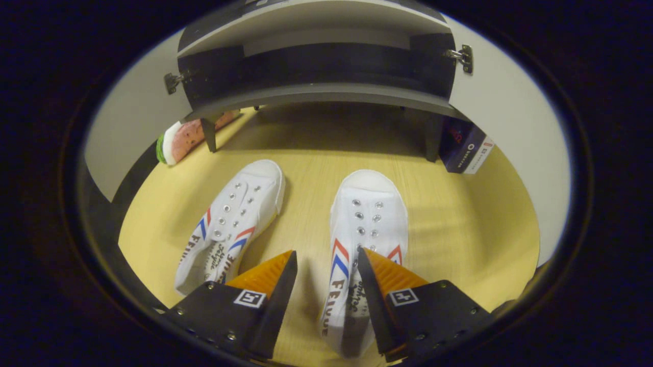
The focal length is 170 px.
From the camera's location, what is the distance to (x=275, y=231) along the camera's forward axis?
0.155 m

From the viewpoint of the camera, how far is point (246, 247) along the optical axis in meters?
0.113

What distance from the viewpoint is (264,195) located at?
142 mm

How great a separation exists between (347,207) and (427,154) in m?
0.182

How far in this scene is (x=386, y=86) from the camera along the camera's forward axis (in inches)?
6.49

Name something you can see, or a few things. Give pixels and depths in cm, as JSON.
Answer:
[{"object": "white shoe", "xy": [368, 224], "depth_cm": 13.7}]

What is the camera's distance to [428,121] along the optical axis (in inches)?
7.41

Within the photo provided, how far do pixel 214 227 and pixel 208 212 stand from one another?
1.8 centimetres

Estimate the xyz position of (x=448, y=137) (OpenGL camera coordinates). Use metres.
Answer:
(0.201, 0.092, -0.207)

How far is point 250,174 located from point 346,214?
0.108m

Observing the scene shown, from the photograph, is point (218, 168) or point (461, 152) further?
point (218, 168)

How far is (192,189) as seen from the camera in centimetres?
19.3

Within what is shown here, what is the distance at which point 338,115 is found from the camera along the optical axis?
31.7 centimetres

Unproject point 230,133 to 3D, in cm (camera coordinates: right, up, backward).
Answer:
(-20.9, 13.1, -29.1)

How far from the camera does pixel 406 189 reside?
7.54 inches

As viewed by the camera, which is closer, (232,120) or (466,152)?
(466,152)

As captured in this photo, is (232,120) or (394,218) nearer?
(394,218)

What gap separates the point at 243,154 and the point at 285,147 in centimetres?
7.3
